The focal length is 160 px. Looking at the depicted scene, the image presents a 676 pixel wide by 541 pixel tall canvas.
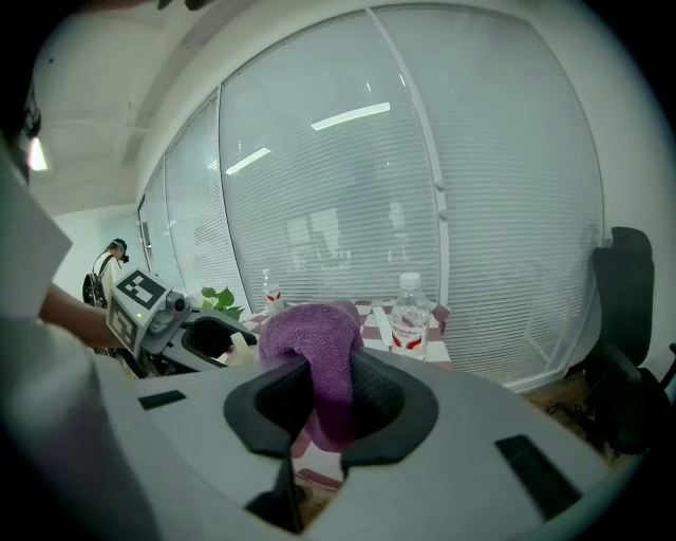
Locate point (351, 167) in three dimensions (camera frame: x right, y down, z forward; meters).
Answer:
(0.062, -0.407, 0.583)

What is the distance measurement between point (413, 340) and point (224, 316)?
0.31 m

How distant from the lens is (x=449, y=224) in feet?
1.66

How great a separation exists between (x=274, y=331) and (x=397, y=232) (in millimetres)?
601

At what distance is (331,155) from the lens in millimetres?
592

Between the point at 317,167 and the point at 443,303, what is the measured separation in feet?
2.57

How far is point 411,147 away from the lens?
1.596 ft

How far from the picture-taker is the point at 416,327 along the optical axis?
0.22m

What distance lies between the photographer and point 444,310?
524mm

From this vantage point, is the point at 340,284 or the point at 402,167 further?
the point at 340,284

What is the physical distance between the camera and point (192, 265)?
1158 millimetres

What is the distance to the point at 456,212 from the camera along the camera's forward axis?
0.49 metres

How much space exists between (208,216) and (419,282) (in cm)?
130.0

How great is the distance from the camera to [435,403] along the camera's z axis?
0.122 feet

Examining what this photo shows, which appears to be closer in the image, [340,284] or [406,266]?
[406,266]

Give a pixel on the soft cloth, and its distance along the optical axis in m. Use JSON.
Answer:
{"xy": [312, 339], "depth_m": 0.090}

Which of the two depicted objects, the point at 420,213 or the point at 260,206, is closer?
the point at 420,213

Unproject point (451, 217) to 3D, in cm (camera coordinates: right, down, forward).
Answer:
(42.5, -18.7, 49.8)
